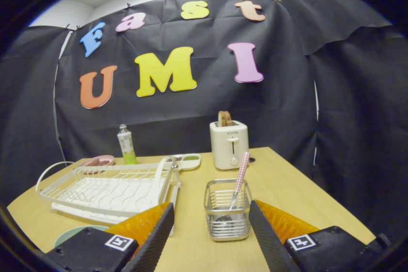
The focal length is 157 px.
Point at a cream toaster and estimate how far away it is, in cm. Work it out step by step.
Pixel: (229, 144)
Endpoints: (211, 145), (248, 142)
Size in pixels = √((248 − 211)² + (145 − 142)²) = 37 px
Physical size ≈ 12.4 cm
Depth = focal length × physical size / size in pixels = 157 × 12.4 / 37 = 52.6 cm
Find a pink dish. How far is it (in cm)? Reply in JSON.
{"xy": [99, 160], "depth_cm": 65.3}
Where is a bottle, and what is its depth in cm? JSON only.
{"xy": [126, 144], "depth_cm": 57.1}
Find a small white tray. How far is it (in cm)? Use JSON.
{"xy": [189, 160], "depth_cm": 62.3}
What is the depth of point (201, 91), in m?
0.768
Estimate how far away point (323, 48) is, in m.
0.524
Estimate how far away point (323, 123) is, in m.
0.728
